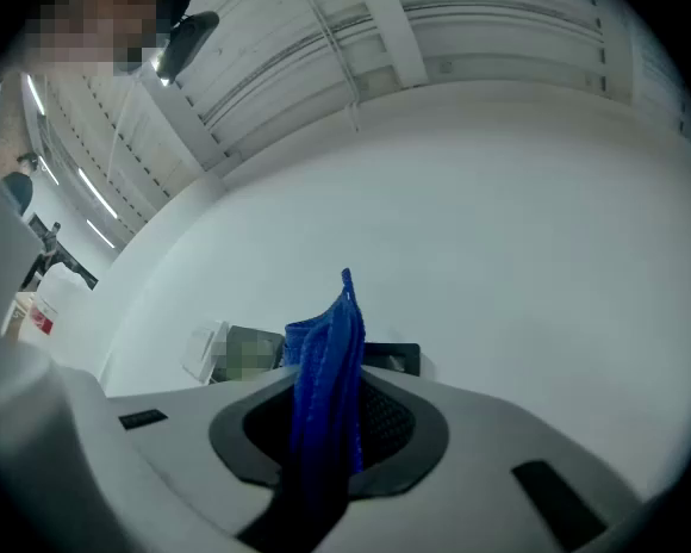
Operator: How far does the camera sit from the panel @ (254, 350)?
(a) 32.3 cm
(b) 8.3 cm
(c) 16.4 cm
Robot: c
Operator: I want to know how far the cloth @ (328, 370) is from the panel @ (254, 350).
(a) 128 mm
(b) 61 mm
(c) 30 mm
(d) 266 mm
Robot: a
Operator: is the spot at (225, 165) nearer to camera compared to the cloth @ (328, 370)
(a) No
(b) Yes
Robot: a
